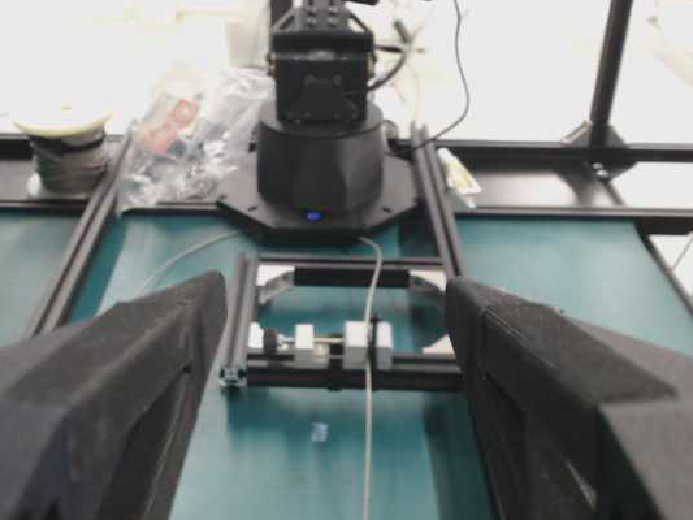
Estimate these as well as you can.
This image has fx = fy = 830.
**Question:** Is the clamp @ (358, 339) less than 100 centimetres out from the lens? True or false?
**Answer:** True.

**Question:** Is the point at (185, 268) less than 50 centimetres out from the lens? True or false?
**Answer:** False.

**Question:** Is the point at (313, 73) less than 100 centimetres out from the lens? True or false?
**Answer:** True.

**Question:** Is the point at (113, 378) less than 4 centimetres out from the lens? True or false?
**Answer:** False.

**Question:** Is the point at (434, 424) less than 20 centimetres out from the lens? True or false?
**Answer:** False.

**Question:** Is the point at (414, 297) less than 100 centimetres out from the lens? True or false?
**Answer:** True.

